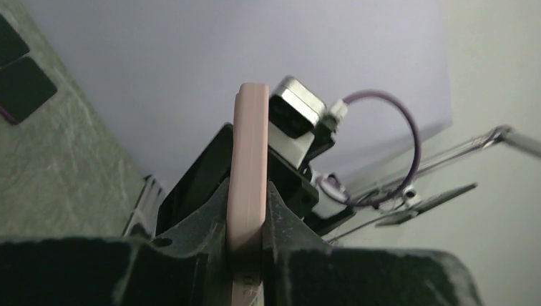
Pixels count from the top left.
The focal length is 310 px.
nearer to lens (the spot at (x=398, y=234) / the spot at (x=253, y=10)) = The spot at (x=253, y=10)
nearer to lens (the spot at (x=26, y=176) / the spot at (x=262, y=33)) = The spot at (x=26, y=176)
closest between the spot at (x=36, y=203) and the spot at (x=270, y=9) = The spot at (x=36, y=203)
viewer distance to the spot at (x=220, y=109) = 747 millimetres
